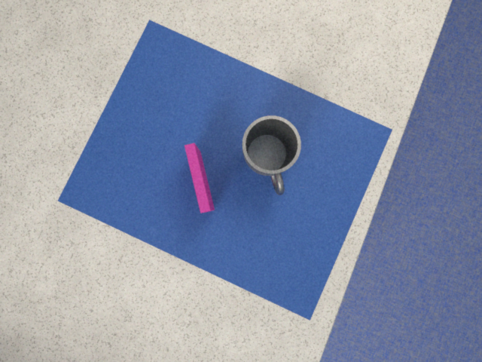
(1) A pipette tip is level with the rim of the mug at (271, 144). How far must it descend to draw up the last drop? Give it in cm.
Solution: 7.8 cm
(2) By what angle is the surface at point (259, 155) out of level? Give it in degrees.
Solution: 0 deg
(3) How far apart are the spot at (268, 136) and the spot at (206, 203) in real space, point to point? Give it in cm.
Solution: 15.5 cm
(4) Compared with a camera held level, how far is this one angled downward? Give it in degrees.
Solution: 85 deg
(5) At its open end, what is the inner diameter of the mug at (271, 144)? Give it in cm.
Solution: 7.1 cm
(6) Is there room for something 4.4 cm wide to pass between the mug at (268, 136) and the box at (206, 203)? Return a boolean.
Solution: True
